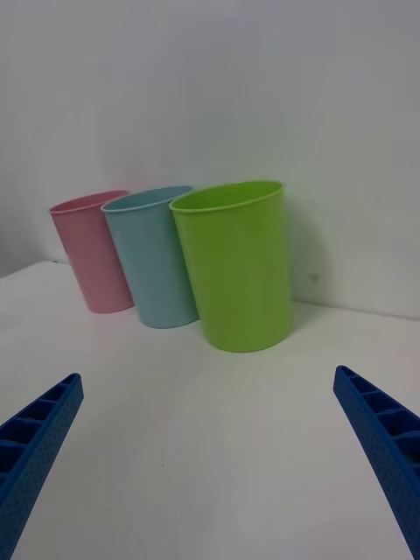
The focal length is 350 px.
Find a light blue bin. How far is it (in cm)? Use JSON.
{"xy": [144, 234], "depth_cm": 53.7}
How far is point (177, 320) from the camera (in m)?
0.616
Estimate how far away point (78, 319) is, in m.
0.716
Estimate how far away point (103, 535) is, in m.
0.311
